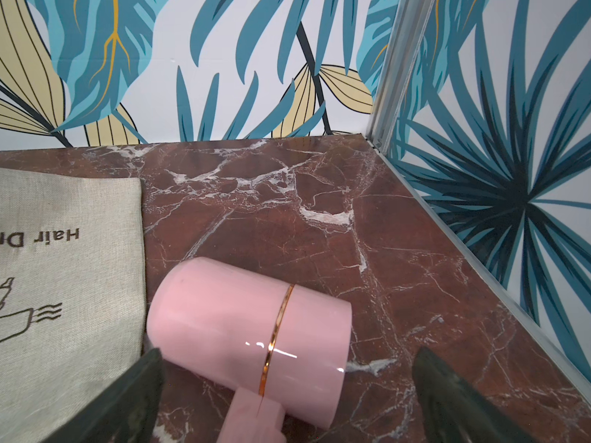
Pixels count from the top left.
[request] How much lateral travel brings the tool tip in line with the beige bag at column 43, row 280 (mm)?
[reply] left by 217
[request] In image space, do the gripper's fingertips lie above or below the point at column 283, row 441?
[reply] above
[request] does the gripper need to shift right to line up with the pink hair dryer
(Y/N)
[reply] N
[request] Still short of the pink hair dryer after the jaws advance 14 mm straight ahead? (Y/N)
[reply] Y
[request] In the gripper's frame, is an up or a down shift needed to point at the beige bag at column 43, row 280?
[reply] down
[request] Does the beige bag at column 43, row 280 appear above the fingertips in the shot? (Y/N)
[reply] Y
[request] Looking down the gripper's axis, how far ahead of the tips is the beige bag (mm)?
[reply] 110
